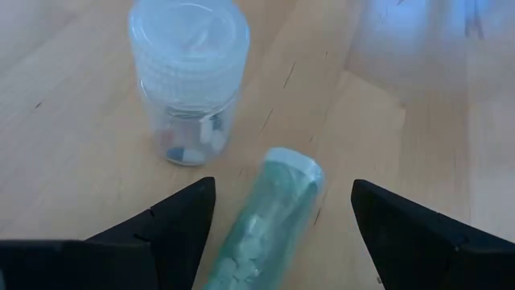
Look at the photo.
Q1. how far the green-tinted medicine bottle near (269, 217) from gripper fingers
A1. 1.3 cm

